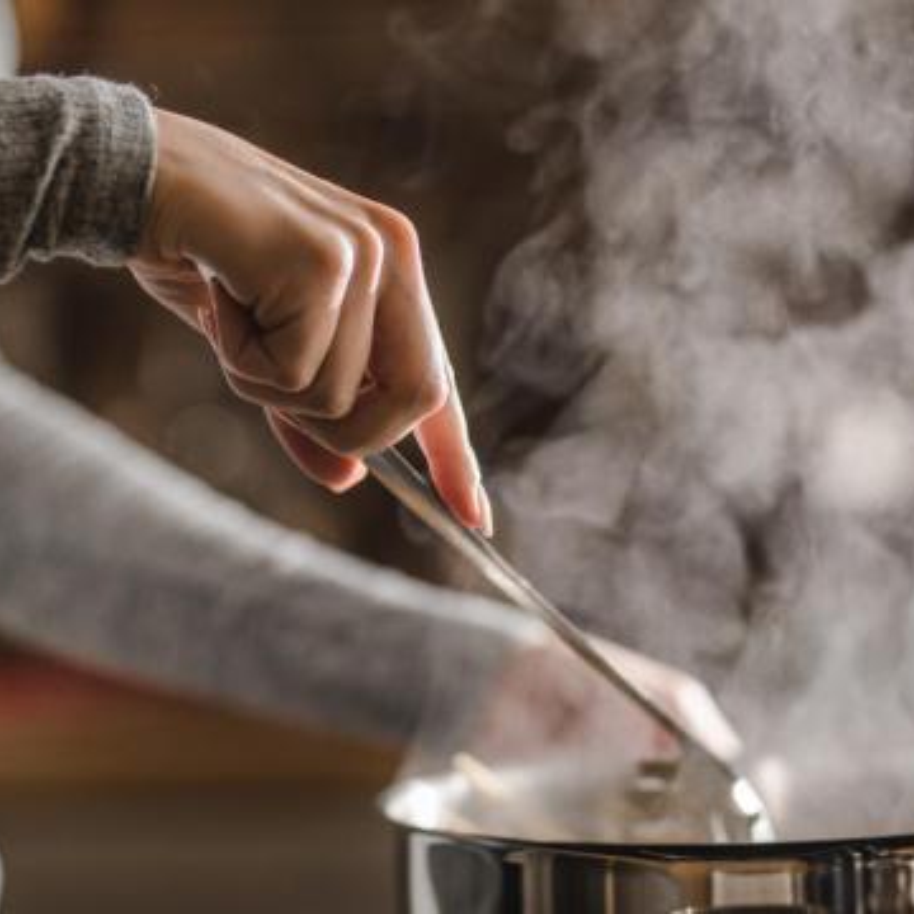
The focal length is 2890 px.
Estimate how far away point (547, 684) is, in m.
1.343
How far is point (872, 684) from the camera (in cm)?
142.4
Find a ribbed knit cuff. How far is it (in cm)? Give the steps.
Position in the image: (102, 171)
Edge pixels: (95, 262), (110, 82)
Size in the image = √((110 − 95)² + (262 − 82)²) = 181 px
True size ≈ 6.0 cm
Distance = focal length × true size ÷ size in the image = 2890 × 6.0 ÷ 181 = 95.8 cm
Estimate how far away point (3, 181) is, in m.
0.950
